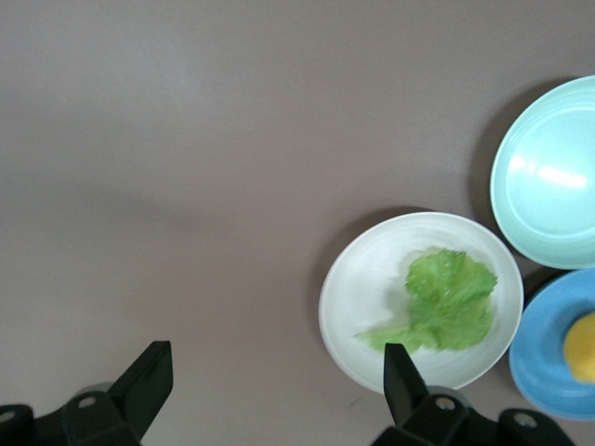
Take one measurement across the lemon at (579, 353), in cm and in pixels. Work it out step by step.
Real span ≈ 6.8 cm
Opposite edges: (579, 319), (579, 380)
Apparent span = 380 − 319 = 61 px
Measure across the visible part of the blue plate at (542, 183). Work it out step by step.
Real span ≈ 17.6 cm
Opposite edges: (542, 96), (542, 264)
Apparent span = 264 − 96 = 168 px
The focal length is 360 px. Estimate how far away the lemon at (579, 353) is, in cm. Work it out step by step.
Depth = focal length × real span ÷ apparent span = 360 × 6.8 ÷ 61 = 40.1 cm
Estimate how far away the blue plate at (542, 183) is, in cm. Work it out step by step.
Depth = focal length × real span ÷ apparent span = 360 × 17.6 ÷ 168 = 37.7 cm
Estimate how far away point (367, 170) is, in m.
0.398
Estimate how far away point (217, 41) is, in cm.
36.9
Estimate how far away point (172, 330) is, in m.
0.448
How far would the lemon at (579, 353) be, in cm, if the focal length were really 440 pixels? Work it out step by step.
Depth = focal length × real span ÷ apparent span = 440 × 6.8 ÷ 61 = 49.0 cm
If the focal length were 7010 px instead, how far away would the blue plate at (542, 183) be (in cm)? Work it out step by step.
Depth = focal length × real span ÷ apparent span = 7010 × 17.6 ÷ 168 = 734.4 cm
